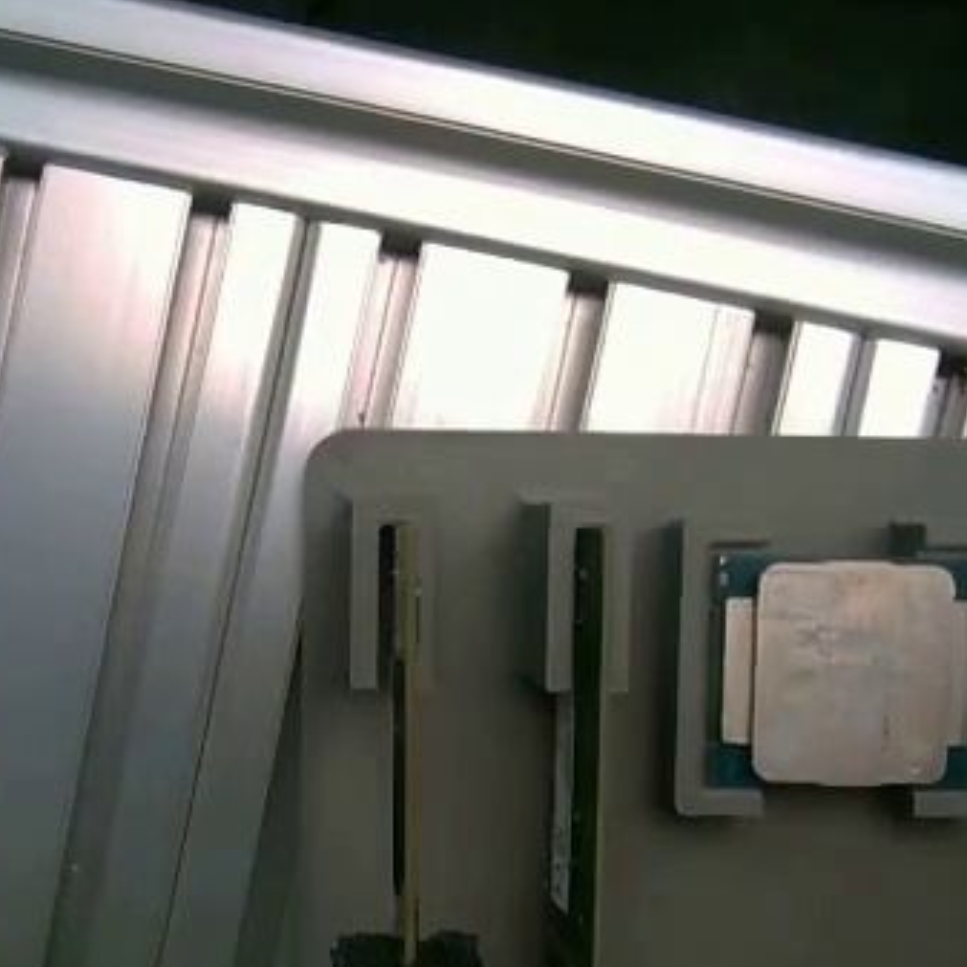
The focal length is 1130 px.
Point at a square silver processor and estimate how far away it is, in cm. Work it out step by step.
Pixel: (850, 695)
Opposite edges: (845, 784), (853, 560)
Apparent size = √((853 - 845)² + (784 - 560)²) = 224 px
Actual size ≈ 4.3 cm
Distance = focal length · actual size / apparent size = 1130 · 4.3 / 224 = 21.7 cm
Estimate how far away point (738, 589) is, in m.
0.217
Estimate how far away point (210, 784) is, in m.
0.237
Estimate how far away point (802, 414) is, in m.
0.234
